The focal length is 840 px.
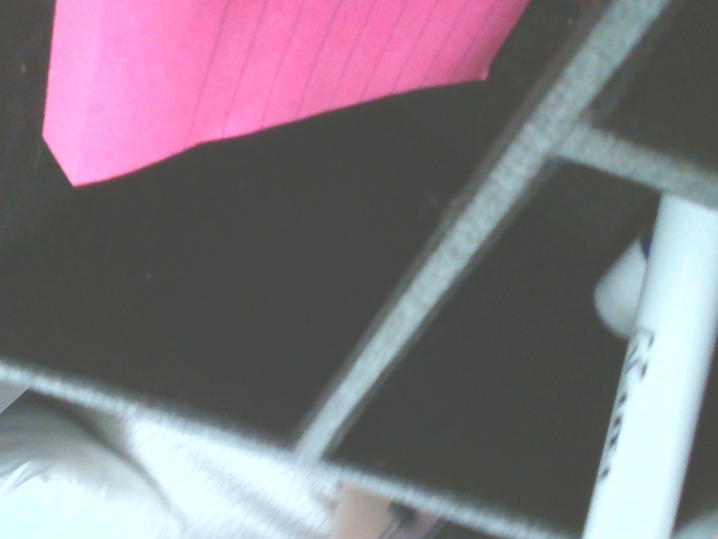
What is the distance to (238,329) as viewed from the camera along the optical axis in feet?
0.54

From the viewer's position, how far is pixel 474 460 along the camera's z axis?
0.557 ft

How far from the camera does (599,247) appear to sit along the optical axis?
0.708 feet

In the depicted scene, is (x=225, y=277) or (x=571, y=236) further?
(x=571, y=236)

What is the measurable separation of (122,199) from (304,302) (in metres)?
0.04

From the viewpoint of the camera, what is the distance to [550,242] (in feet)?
0.71

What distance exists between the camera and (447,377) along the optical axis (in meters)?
0.18

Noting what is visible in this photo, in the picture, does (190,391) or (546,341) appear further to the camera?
(546,341)

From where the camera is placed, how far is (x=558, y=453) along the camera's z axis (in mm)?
177

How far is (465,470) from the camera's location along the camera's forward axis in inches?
6.62

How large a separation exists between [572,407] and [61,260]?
111mm

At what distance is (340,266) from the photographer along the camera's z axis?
0.597 feet

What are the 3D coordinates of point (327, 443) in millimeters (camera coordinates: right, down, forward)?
(-6, 32, 152)

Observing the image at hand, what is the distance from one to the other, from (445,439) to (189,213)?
7.1 cm

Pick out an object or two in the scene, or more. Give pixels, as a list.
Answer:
- marker (657, 403)
- holder (483, 209)
- pink notepad (290, 40)

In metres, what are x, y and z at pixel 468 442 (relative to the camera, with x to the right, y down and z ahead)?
(0.022, 0.035, 0.172)

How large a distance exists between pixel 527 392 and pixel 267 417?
6.1cm
